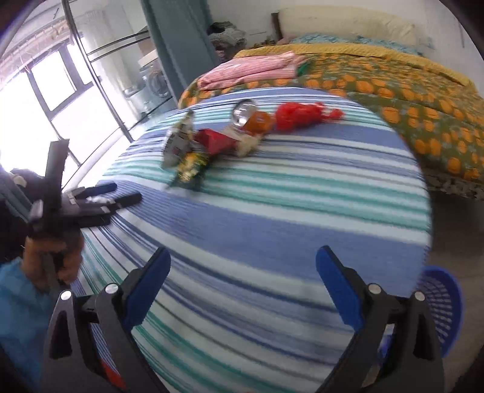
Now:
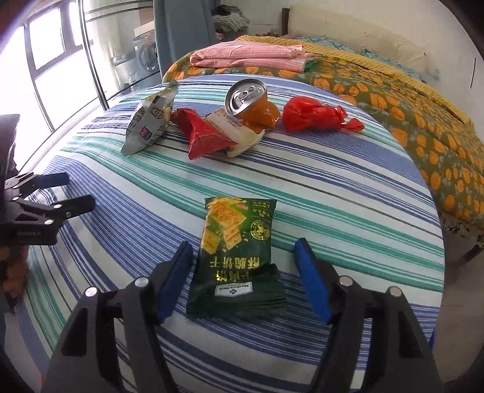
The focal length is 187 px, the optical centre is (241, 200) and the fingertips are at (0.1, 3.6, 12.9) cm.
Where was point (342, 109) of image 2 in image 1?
[322, 105]
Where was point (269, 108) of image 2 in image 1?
[262, 117]
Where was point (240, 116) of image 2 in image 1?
[243, 128]
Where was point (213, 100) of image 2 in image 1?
[224, 118]
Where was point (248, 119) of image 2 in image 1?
[249, 129]
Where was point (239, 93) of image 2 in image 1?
[240, 112]
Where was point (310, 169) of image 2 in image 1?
[299, 155]
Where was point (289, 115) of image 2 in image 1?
[279, 120]
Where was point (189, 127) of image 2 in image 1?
[208, 142]
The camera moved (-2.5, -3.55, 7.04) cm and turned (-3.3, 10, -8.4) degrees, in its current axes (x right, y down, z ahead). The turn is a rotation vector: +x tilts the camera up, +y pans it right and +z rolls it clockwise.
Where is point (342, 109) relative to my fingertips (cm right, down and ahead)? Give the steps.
Same point in image 1: (322, 105)
Lens distortion: large, but it has little effect on this depth
With the camera's turn undone = (322, 105) rotated by (3.3, -10, 8.4) degrees = (300, 108)
Parallax in x = 300 - 342 = -42 px
Pixels from centre = 300 - 241 = 59 px
Depth = (focal length × move right - pixels from centre × move ahead) / parallax = (187 × (-2.5) - 59 × 7.04) / (-42) = (-467.5 - 415.36) / (-42) = -882.86 / (-42) = 21.0 cm
Right of the camera ≈ 14.0 cm
Down from the camera ≈ -12.6 cm
From the fingertips = (right, down, depth) - fingertips = (14.0, -12.6, 21.0) - (0.1, 3.6, 12.9) = (13.9, -16.2, 8.1) cm
Between the fingers? no
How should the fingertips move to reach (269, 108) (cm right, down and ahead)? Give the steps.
Same point in image 1: (262, 117)
Lens distortion: too large to triangulate
Depth by eye ≈ 20.1 cm
Right of the camera ≈ 3.2 cm
Down from the camera ≈ -11.0 cm
From the fingertips = (right, down, depth) - fingertips = (3.2, -11.0, 20.1) - (0.1, 3.6, 12.9) = (3.1, -14.6, 7.2) cm
Between the fingers? no
